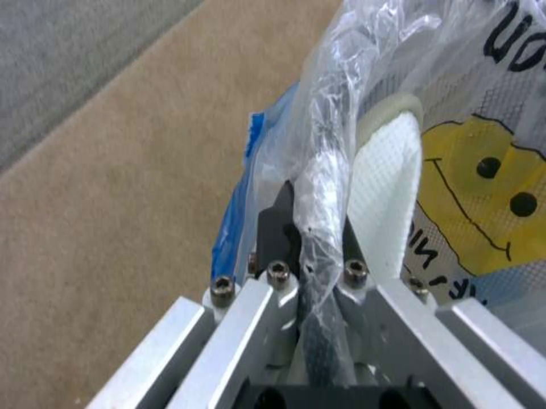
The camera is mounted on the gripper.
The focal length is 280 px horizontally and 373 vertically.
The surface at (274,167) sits 15.2 cm from the camera.
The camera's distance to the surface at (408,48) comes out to 14.8 cm.
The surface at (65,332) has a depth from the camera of 34.0 cm.
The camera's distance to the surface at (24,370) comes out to 31.6 cm.
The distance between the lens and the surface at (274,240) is 11.1 cm.
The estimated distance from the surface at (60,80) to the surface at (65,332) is 34.4 cm.
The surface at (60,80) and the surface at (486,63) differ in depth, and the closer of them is the surface at (486,63).
